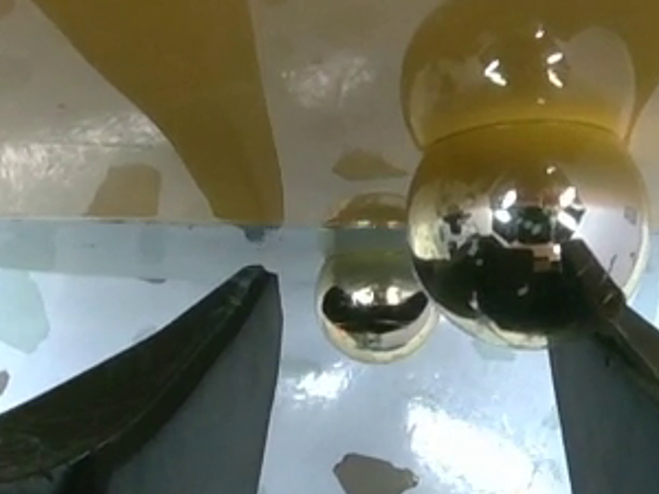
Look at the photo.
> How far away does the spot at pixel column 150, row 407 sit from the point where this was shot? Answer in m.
0.087 metres
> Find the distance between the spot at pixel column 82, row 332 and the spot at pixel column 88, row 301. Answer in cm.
0.7 centimetres
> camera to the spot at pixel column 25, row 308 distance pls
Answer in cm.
20.6 centimetres
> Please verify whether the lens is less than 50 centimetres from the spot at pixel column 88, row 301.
Yes
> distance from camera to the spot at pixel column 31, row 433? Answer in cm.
7.8 centimetres
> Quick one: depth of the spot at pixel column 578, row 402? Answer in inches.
4.7 inches
